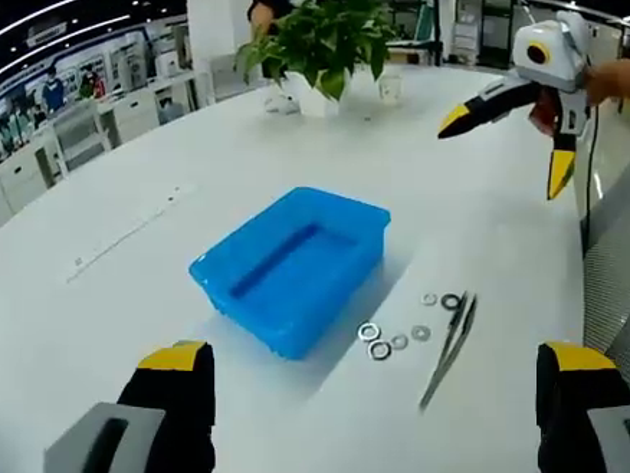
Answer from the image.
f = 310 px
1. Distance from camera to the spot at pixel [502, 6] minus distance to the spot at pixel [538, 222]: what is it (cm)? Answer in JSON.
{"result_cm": 322.4}
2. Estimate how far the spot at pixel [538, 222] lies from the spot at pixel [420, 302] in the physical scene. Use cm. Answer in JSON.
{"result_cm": 21.7}
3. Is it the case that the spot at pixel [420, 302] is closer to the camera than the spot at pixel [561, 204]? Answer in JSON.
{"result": true}
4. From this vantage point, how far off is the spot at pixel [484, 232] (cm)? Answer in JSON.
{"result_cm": 32.4}
